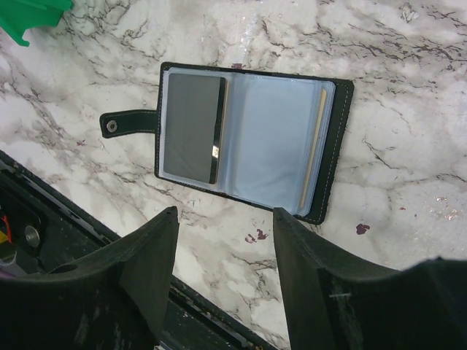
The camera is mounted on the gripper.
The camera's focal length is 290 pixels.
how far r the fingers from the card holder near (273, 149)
0.079 m
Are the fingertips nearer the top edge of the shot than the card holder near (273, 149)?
no
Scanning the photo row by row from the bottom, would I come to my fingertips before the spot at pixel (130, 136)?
yes
